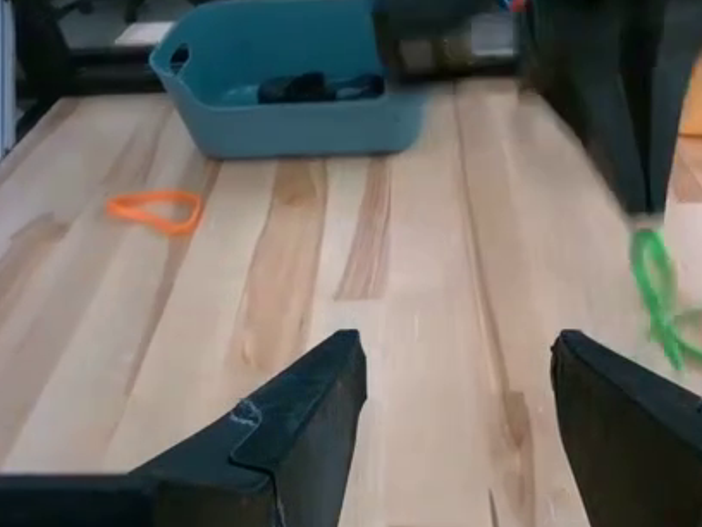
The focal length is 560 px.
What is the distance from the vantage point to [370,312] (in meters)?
0.316

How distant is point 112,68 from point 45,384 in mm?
369

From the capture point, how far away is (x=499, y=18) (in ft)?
0.677

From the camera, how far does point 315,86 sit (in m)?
0.499

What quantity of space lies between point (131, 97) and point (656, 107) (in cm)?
49.6

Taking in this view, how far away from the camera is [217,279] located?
0.352 meters

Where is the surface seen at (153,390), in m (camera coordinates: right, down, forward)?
(-0.098, 0.064, 0.295)

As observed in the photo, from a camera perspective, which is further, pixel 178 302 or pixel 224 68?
pixel 224 68

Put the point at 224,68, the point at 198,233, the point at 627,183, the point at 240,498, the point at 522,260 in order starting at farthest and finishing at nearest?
the point at 224,68 → the point at 198,233 → the point at 522,260 → the point at 627,183 → the point at 240,498

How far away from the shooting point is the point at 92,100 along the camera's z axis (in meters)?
0.558

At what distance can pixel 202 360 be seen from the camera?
1.004ft

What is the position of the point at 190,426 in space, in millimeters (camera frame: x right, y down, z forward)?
(-76, 78, 277)

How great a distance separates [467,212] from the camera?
0.373 meters

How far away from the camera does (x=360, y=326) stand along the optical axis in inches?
12.20

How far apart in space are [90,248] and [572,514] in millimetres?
329

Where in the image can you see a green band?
(695, 316)

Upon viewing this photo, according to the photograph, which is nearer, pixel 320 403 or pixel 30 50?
pixel 320 403

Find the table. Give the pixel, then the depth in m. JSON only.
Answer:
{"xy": [381, 302], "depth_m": 0.321}

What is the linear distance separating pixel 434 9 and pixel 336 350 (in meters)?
0.148
